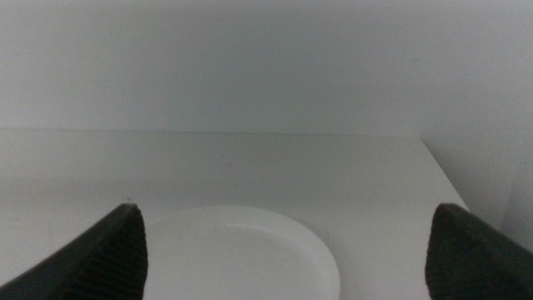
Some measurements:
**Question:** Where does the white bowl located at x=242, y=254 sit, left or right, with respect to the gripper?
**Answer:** Left.

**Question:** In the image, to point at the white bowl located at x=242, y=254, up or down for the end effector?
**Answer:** Down.

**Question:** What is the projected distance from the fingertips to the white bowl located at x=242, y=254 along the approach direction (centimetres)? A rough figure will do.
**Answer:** 25 centimeters.

